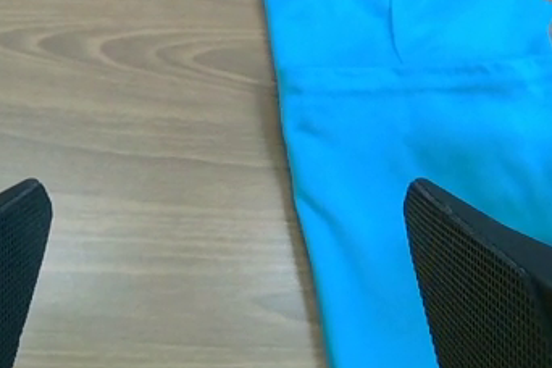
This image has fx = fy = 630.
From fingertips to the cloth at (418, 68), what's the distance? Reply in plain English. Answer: Around 31.0 cm to the cloth.
